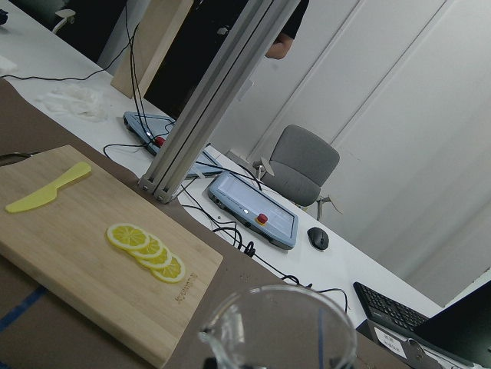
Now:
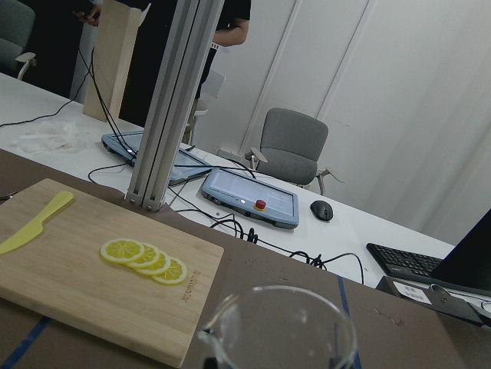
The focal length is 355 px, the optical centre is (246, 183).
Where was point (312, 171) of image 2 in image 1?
[314, 194]
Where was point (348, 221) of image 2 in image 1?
[341, 254]
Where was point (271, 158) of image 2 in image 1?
[278, 173]
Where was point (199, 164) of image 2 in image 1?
[211, 164]
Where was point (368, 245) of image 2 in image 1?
[355, 284]
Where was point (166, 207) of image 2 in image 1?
[176, 202]
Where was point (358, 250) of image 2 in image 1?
[346, 287]
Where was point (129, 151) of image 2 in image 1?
[148, 134]
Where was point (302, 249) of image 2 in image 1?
[294, 274]
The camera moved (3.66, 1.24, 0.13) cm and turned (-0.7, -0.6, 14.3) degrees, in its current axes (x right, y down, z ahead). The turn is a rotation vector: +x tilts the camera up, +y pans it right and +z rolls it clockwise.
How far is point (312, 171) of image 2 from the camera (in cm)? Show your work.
In image 1: (314, 194)
Lens distortion: small
With the camera's turn undone = (314, 194) rotated by (0.7, 0.6, -14.3) degrees = (318, 172)
Disparity in x = 318 − 312 = 6 px, too small to triangulate
Depth ≈ 220.4 cm
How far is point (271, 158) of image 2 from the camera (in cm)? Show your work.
In image 1: (278, 173)
Lens distortion: small
With the camera's turn undone = (278, 173) rotated by (0.7, 0.6, -14.3) degrees = (278, 161)
Disparity in x = 278 − 271 = 7 px, too small to triangulate
Depth ≈ 210.1 cm
